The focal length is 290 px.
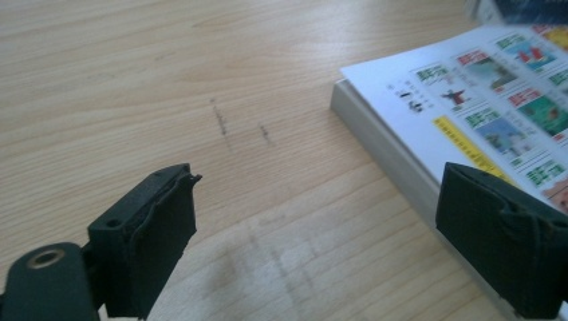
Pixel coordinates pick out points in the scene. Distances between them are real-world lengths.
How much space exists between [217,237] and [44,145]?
11.6 cm

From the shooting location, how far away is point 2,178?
150 mm

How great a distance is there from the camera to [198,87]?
0.607 ft

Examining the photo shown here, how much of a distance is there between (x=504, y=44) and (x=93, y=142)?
253mm

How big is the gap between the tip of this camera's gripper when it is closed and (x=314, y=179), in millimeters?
36

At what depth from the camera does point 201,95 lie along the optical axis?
0.595 feet

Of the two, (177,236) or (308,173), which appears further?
(308,173)

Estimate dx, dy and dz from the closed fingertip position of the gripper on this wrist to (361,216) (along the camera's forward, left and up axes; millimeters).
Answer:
(25, -27, -19)

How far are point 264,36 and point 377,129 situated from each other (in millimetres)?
120

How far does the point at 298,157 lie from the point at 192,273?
0.076 m

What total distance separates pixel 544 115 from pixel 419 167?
0.268 ft

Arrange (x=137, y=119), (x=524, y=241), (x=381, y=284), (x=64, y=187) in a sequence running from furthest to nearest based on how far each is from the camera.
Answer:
(x=137, y=119), (x=64, y=187), (x=381, y=284), (x=524, y=241)

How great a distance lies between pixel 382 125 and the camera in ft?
0.453

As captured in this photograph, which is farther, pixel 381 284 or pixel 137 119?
pixel 137 119

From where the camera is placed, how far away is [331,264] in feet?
0.416

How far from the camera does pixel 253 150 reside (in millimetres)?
159

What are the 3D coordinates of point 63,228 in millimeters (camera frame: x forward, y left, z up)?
(136, 104, -32)

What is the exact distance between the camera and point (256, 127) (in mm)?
167

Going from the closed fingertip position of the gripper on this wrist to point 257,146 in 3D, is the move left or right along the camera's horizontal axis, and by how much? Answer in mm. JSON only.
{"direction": "left", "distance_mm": 24}

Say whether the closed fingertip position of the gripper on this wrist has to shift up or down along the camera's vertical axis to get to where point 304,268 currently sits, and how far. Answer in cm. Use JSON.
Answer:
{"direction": "down", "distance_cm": 3.9}

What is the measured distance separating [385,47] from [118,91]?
0.182 metres

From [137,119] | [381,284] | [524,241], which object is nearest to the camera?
[524,241]

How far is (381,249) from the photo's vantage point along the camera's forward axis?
130 mm

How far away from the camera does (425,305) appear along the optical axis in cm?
11.8

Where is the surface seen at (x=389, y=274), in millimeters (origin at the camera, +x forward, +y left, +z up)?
(124, -45, -49)

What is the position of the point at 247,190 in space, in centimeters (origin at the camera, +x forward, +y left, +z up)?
(14.6, 1.9, -1.5)
